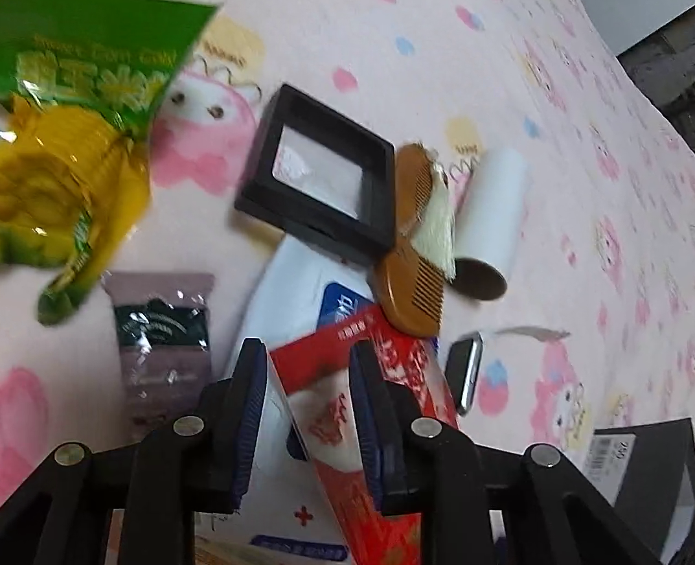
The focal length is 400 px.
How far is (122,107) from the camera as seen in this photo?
0.419 ft

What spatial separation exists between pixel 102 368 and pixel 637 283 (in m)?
0.54

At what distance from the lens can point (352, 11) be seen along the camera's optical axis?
0.730ft

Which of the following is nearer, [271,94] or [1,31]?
[1,31]

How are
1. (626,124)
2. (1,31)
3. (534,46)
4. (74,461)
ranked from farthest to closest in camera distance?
(626,124)
(534,46)
(1,31)
(74,461)

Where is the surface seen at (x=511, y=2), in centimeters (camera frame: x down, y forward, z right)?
(-35.2, 39.3, 22.6)

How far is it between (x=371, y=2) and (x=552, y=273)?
24.2 cm

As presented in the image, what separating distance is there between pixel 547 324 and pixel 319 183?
19.5cm

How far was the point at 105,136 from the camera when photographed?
0.12 meters

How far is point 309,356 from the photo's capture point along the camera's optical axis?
0.487ft

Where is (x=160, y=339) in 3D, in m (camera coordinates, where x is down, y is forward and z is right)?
(0.023, 0.137, -0.069)

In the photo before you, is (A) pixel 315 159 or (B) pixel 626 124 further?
(B) pixel 626 124

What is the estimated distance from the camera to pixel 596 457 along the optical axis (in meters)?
0.29

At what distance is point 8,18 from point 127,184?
0.09 m

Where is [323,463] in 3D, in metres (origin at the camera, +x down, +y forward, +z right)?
(0.068, 0.138, -0.008)

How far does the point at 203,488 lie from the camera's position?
6.6 centimetres

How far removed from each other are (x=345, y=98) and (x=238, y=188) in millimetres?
95

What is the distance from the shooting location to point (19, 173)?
3.71 inches

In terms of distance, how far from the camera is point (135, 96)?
0.413 feet

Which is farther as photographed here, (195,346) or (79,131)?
(195,346)

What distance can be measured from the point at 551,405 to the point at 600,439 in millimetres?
117

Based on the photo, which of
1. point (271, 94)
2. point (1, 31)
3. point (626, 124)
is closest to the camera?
point (1, 31)

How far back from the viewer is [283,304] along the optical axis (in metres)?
0.15
